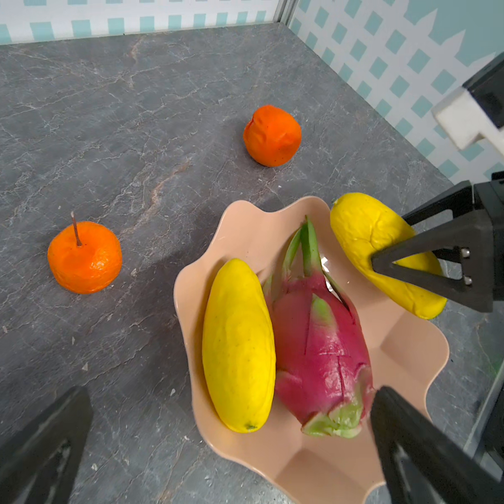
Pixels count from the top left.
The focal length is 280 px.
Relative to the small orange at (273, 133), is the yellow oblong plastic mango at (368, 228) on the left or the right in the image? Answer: right
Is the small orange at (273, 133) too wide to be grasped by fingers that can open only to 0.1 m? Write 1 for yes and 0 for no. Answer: 0
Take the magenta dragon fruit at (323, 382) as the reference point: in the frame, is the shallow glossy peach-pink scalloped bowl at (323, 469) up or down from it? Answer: down
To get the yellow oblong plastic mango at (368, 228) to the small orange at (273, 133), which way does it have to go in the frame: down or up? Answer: up
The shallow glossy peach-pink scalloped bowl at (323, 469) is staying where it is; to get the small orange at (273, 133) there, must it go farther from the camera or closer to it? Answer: closer
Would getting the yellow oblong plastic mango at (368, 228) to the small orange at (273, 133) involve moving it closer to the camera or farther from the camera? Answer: farther
